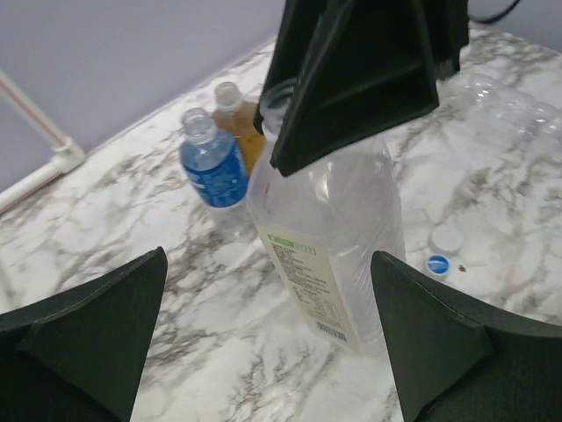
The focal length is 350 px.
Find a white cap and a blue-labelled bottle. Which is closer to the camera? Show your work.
White cap: pixel (445, 241), depth ≈ 43.8 cm
Blue-labelled bottle: pixel (209, 153), depth ≈ 34.5 cm
Comparison: 34.5 < 43.8
Closer to the camera: blue-labelled bottle
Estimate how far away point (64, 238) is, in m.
0.54
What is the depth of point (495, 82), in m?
0.58
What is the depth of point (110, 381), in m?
0.10
